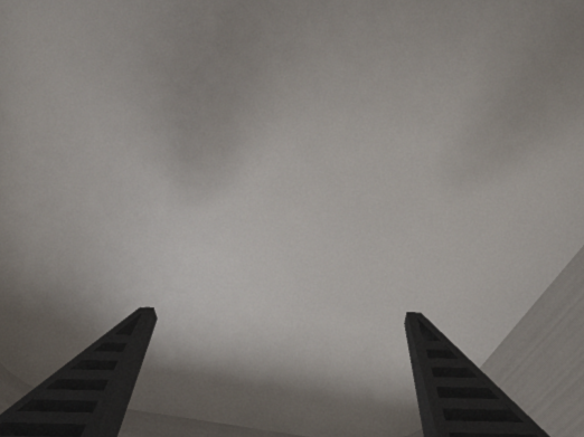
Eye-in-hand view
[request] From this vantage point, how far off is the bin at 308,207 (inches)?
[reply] Approximately 5.8 inches
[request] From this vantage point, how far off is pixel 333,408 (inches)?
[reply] Approximately 8.2 inches
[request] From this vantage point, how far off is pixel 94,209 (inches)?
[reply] Approximately 5.8 inches
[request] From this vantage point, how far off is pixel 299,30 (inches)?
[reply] Approximately 4.6 inches
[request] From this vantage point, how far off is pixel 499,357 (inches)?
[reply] Approximately 7.2 inches
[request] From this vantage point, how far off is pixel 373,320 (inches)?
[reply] Approximately 6.9 inches
